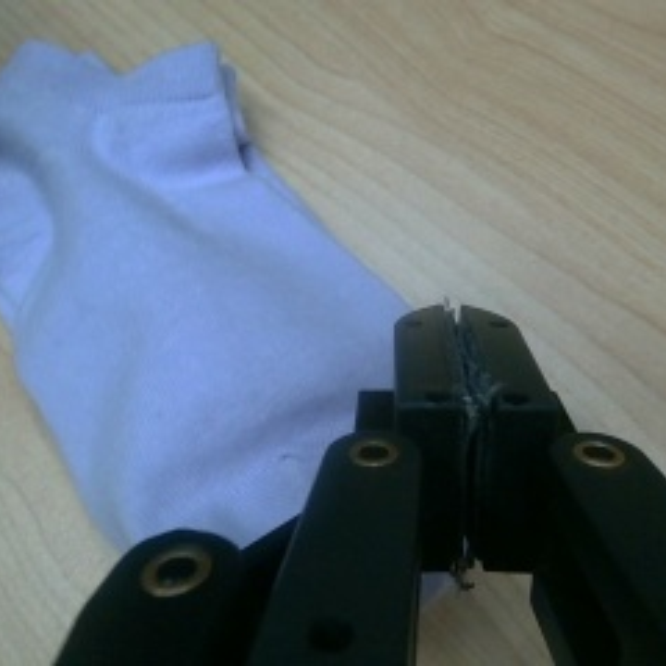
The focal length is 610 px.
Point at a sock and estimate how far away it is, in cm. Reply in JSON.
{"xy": [198, 317], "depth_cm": 12.9}
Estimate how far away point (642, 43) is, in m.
0.197
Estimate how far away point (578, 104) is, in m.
0.185
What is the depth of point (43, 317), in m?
0.148
